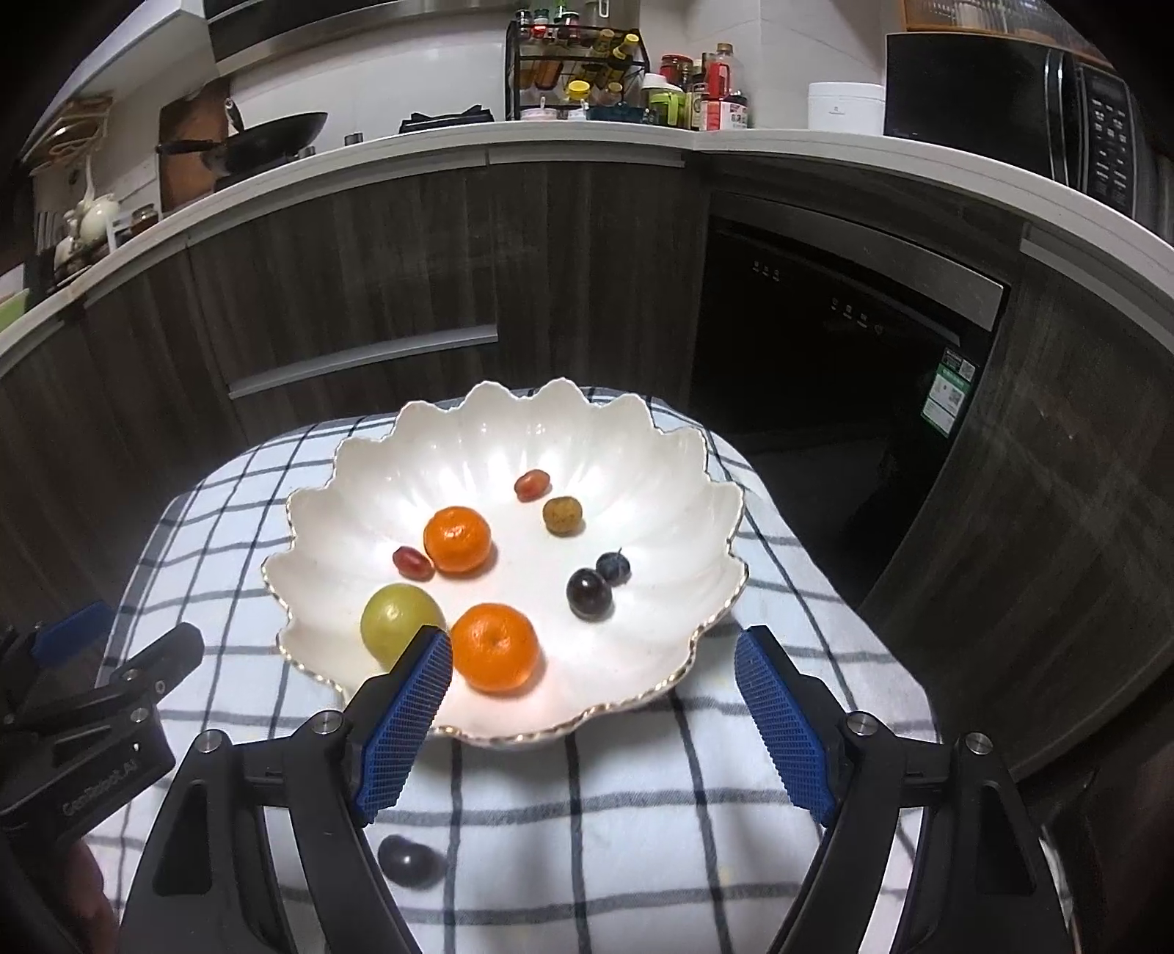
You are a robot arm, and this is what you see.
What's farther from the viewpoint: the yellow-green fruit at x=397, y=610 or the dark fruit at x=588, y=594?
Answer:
The dark fruit
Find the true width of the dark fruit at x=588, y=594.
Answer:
Roughly 2.9 centimetres
